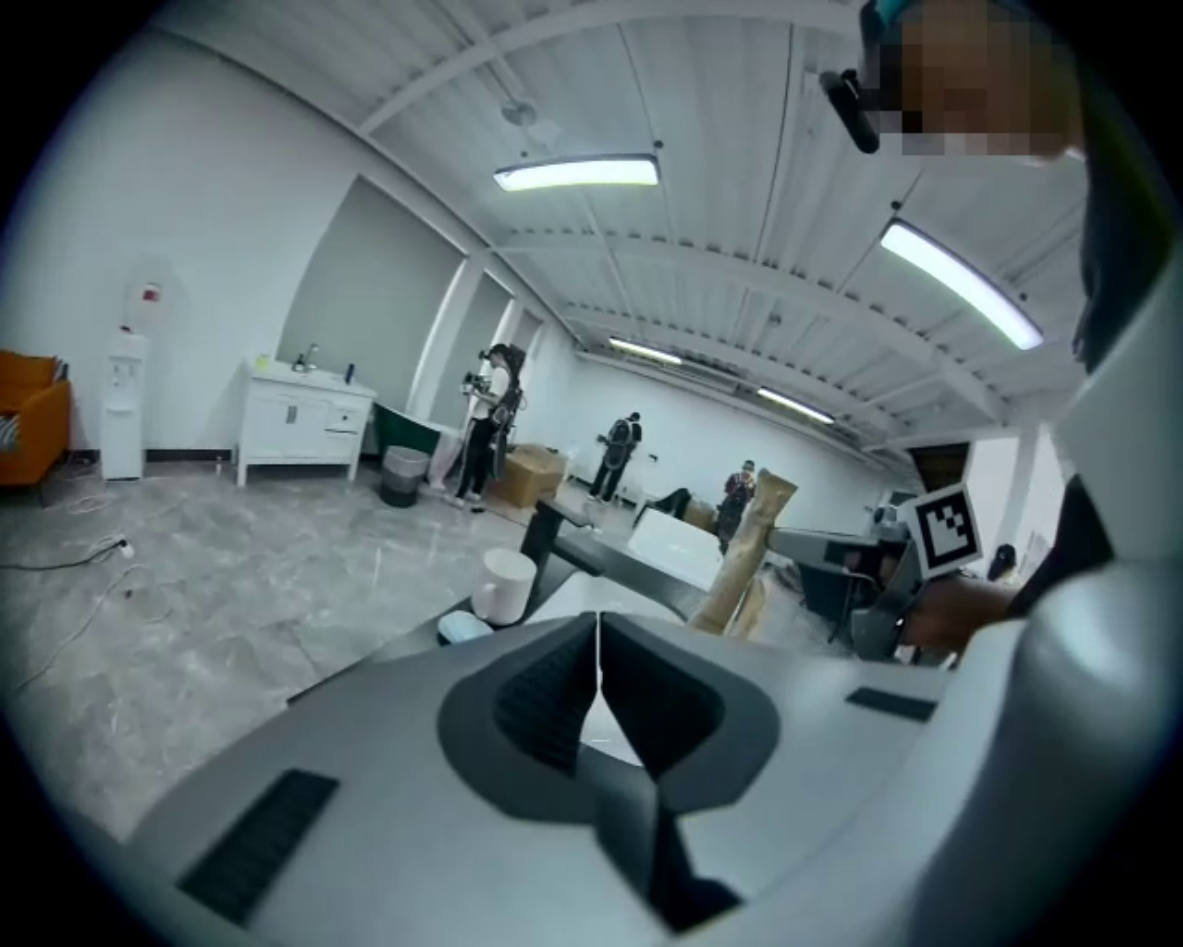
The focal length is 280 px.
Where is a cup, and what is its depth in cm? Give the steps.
Position in the image: (507, 574)
Edges: (479, 580), (527, 596)
Apparent span = √((527 − 479)² + (596 − 580)²) = 51 px
True span ≈ 7.4 cm
Depth = focal length × true span / apparent span = 280 × 7.4 / 51 = 40.6 cm
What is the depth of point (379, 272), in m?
1.874
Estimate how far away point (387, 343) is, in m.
2.303
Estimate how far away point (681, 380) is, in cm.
451.5
